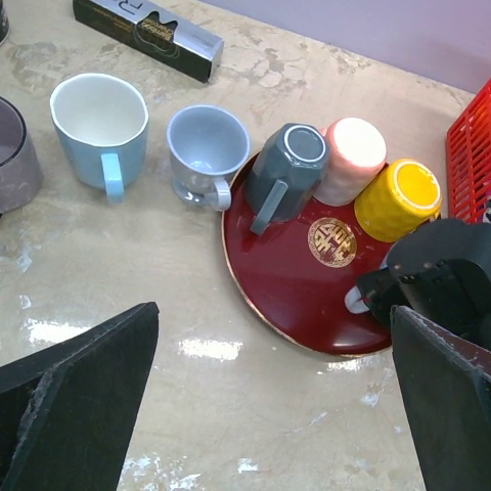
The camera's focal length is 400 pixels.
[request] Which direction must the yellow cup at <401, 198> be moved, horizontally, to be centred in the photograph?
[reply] left
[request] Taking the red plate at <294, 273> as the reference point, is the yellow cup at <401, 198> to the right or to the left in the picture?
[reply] right
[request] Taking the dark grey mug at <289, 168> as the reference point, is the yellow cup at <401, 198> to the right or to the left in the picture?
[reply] right
